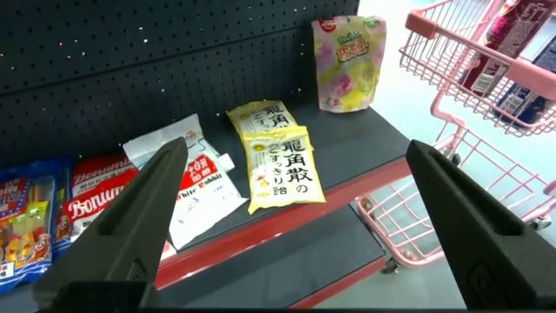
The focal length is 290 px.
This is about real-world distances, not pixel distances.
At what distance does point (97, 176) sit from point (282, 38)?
460 mm

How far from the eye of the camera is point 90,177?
52.9cm

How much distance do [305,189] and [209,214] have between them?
16.7 centimetres

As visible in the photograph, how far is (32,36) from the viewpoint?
0.428 meters

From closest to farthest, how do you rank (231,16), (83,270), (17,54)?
(83,270) → (17,54) → (231,16)

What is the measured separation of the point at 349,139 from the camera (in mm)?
619

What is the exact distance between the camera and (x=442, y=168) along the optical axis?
10.8 centimetres

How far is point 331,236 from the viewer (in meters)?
0.889

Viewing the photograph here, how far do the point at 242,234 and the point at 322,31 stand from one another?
0.434 metres

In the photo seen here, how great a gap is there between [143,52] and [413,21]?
51.0 centimetres

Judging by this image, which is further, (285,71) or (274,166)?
(285,71)

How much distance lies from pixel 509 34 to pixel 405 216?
28.59 inches

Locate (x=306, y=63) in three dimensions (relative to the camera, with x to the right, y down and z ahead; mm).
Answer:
(70, -237, 674)

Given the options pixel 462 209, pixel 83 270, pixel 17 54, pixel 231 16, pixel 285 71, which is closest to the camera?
pixel 83 270

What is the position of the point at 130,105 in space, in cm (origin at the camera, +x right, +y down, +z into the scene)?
(-28.8, -11.3, 56.0)

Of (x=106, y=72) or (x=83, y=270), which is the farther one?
(x=106, y=72)

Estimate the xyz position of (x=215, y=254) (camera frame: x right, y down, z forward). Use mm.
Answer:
(-102, 150, 470)

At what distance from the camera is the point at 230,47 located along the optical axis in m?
0.573

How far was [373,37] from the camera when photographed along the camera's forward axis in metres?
0.614

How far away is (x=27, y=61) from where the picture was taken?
0.444m

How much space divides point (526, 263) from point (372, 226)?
874mm

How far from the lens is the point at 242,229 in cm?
47.7

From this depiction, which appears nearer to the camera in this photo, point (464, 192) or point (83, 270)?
point (83, 270)
